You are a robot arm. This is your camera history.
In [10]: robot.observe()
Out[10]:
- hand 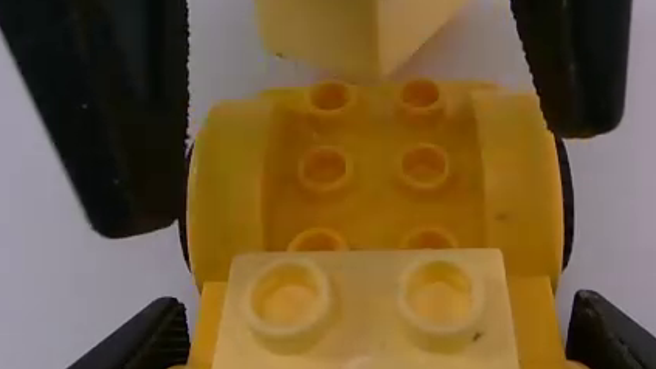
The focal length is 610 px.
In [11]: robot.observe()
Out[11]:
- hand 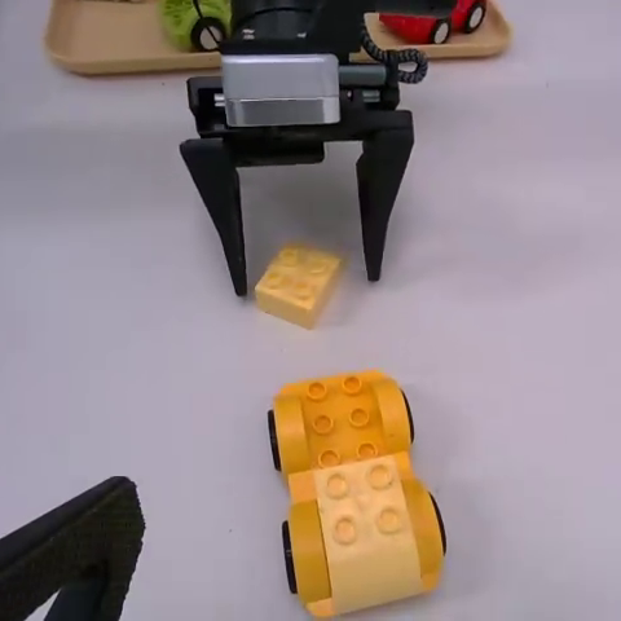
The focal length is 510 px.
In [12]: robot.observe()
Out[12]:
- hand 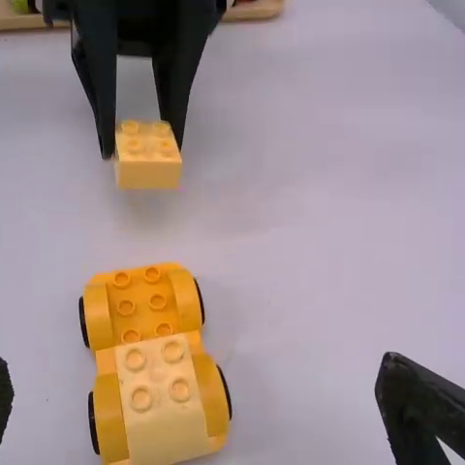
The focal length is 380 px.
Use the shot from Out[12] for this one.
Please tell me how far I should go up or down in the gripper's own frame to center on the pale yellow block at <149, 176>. Up: 1.7 cm.
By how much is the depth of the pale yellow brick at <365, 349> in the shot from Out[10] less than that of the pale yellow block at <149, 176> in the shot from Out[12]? 12.7 cm.
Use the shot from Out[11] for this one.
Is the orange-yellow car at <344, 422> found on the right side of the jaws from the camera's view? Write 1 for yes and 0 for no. 0
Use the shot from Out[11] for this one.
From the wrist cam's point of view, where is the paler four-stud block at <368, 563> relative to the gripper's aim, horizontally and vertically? Left: 0.5 cm; down: 8.1 cm.
